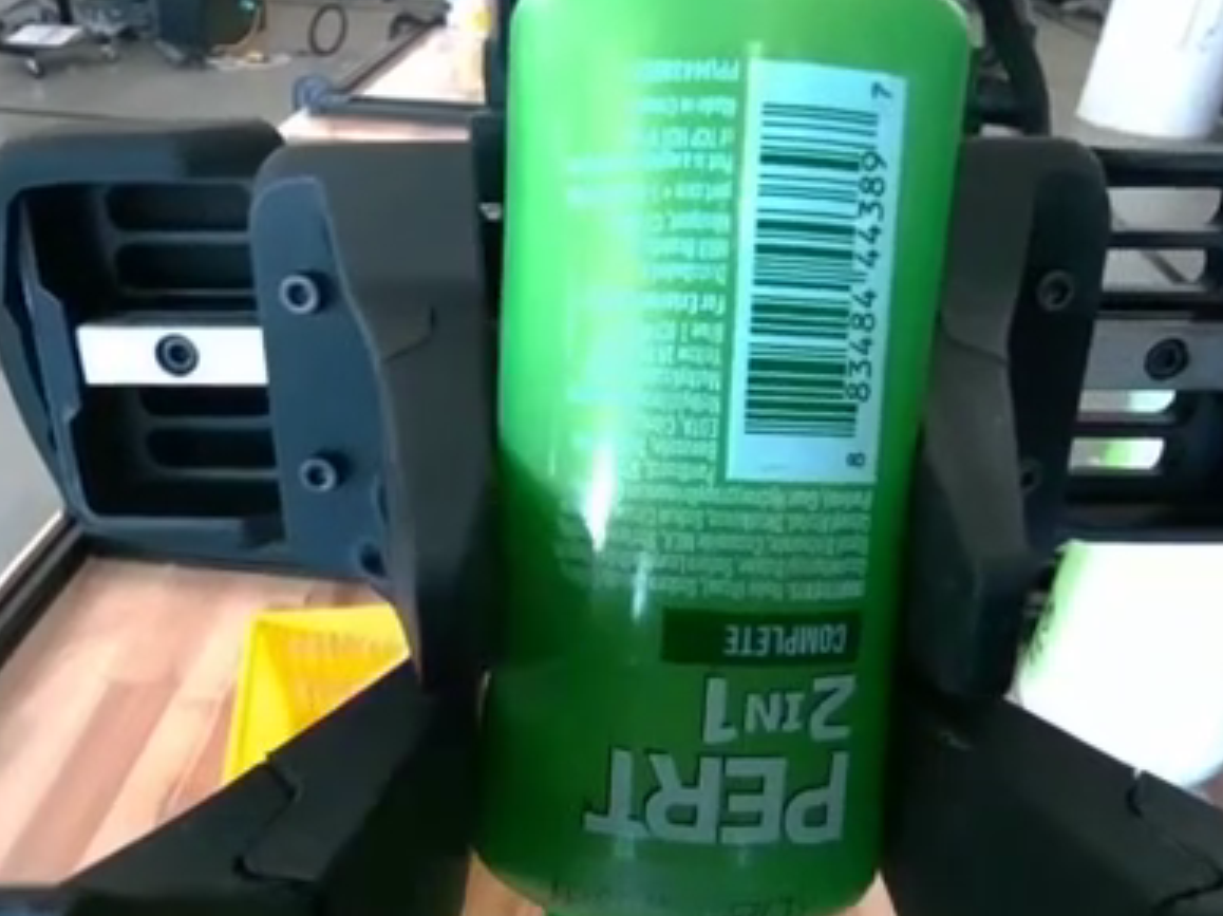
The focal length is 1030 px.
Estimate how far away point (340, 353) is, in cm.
13.8
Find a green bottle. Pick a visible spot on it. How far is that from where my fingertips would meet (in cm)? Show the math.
Where the fingertips would meet: at (668, 702), depth ≈ 11.0 cm
Green bottle: at (739, 87), depth ≈ 7.6 cm
Forward = object depth − fingertip depth = 7.6 − 11.0 = -3.4 cm
Right of the fingertips ≈ 0.2 cm
Down from the fingertips ≈ -5.1 cm
Distance = √(forward² + right² + down²) = √((-3.4)² + 0.2² + (-5.1)²) = 6.1 cm
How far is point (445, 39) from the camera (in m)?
2.12
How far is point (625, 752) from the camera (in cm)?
8.4
